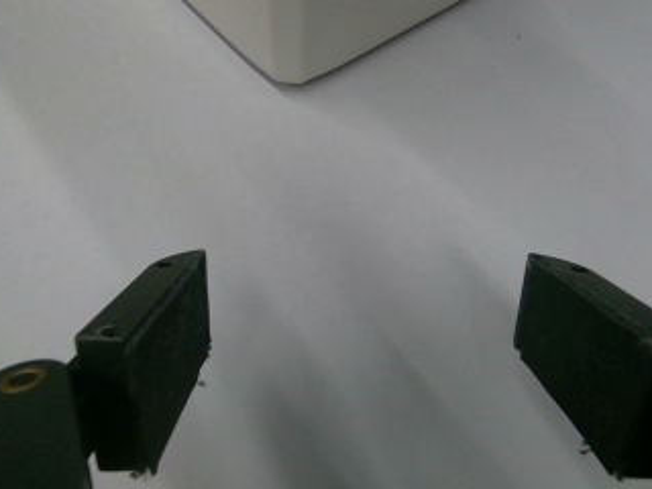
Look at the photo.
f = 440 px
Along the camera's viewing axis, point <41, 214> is 0.147 m out.
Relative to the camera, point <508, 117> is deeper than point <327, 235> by 0.030 m.
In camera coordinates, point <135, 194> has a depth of 0.153 m.
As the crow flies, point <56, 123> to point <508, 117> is 0.177 m.
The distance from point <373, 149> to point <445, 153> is 0.027 m.
